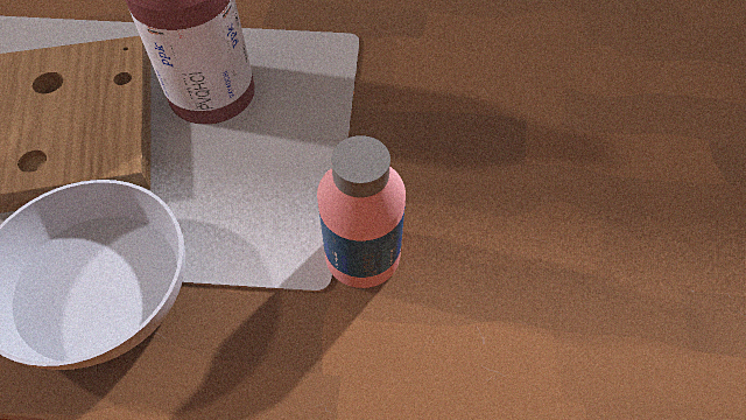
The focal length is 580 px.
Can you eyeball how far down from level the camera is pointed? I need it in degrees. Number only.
57
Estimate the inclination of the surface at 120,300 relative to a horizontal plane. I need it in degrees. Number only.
0
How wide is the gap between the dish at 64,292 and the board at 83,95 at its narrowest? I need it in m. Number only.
0.01
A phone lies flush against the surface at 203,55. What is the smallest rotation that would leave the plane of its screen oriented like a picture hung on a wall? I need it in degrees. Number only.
0
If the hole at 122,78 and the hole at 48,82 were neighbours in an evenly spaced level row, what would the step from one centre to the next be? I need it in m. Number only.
0.05
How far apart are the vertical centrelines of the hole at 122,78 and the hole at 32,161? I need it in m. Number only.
0.09
